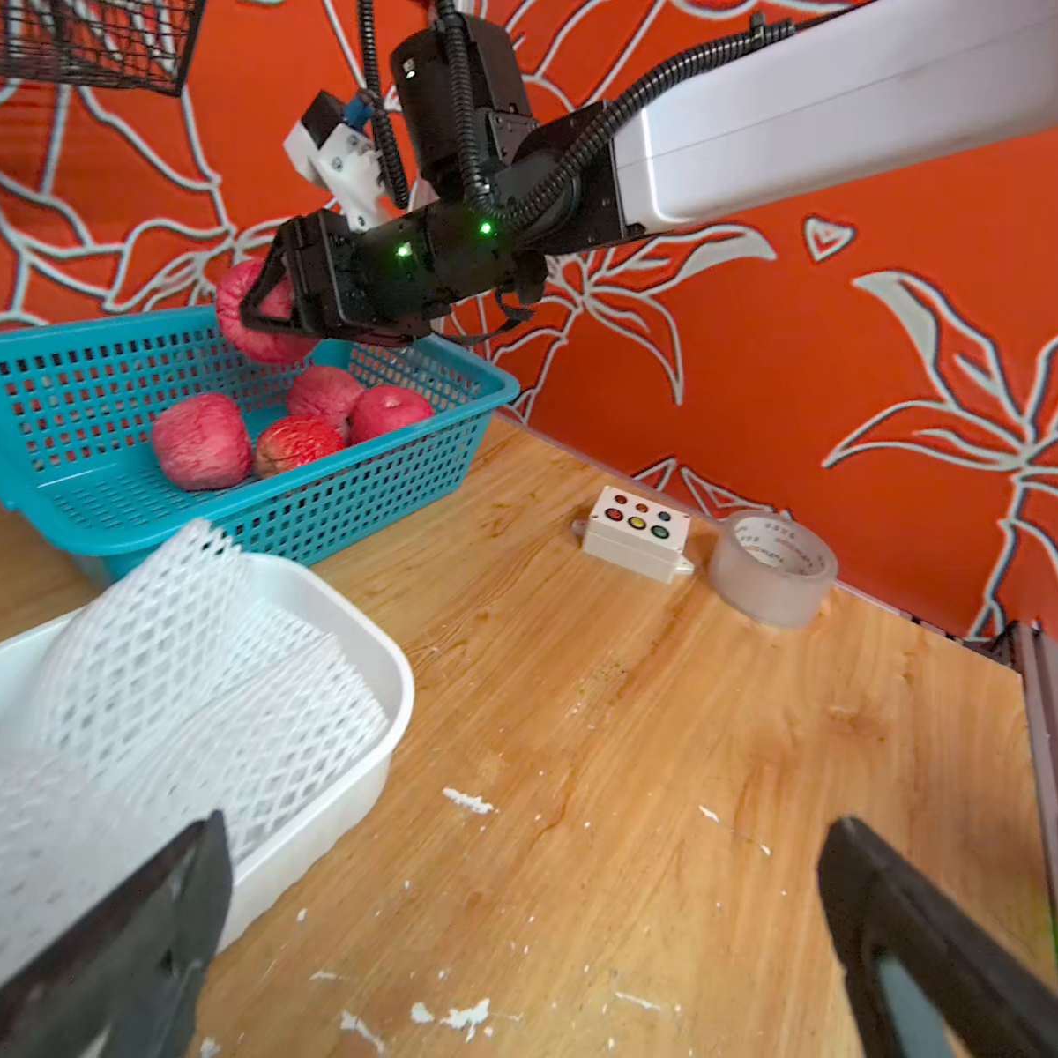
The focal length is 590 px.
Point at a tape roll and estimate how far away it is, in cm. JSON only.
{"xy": [771, 570], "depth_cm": 46.8}
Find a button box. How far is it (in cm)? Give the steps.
Location: (637, 531)
Edges: (590, 515), (684, 553)
Size in pixels = √((684 - 590)² + (553 - 515)²) = 101 px
Actual size ≈ 8.3 cm
Distance = focal length × actual size / size in pixels = 590 × 8.3 / 101 = 48.5 cm
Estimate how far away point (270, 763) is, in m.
0.24
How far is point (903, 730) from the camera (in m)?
0.42
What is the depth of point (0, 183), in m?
0.41
